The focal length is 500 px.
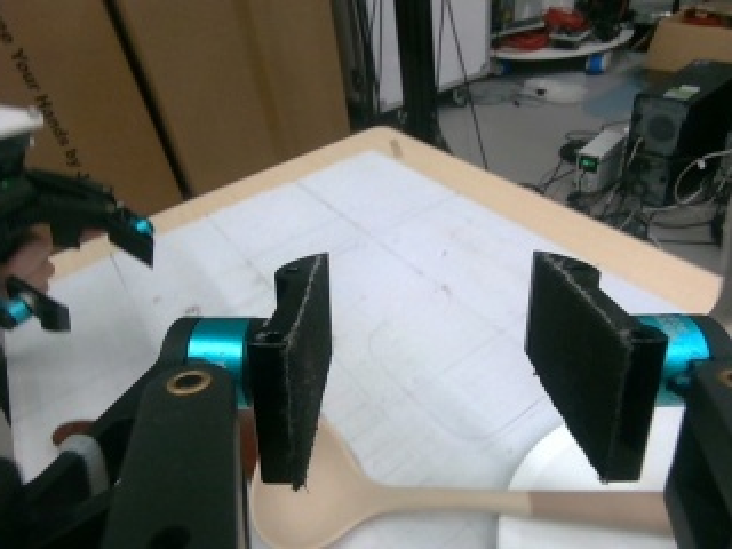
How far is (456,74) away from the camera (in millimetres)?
2458

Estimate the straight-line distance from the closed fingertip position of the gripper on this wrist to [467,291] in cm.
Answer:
36.8

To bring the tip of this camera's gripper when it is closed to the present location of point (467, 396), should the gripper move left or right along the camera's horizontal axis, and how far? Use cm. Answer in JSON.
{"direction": "right", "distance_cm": 6.6}

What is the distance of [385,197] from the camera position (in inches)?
24.80

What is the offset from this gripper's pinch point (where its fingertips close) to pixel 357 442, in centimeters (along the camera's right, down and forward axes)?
(-1.8, 11.6, 24.9)

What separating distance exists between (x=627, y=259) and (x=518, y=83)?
2.476 metres

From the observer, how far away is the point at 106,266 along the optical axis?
595 mm

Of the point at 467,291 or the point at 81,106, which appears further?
the point at 81,106

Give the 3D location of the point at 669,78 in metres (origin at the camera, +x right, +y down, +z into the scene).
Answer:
(0.963, -0.622, 1.539)

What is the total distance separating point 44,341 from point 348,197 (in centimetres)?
37.0

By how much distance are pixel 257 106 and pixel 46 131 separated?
0.727m

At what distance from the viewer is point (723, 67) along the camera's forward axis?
5.082 feet

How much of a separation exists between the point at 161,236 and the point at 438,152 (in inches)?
16.06

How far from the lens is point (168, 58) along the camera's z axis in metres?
1.718

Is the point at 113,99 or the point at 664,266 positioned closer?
the point at 664,266

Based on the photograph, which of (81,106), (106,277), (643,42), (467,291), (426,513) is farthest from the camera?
(643,42)

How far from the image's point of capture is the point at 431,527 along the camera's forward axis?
0.307 metres

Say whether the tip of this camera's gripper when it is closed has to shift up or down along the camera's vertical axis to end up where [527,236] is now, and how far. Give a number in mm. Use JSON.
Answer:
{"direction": "up", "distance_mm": 47}

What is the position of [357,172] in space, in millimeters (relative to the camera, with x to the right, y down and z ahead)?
(-11, -142, 692)

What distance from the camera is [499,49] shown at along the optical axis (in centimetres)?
272.3

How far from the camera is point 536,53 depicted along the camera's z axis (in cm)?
260.2

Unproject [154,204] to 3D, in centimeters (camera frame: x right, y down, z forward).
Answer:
(-84.8, -28.1, 201.6)

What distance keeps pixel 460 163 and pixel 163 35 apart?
1.421 meters

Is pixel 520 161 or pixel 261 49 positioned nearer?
pixel 261 49

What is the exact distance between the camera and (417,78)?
1477 millimetres

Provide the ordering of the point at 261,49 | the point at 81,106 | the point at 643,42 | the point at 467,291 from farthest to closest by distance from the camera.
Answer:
the point at 643,42, the point at 261,49, the point at 81,106, the point at 467,291

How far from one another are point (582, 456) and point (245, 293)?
1.135 ft
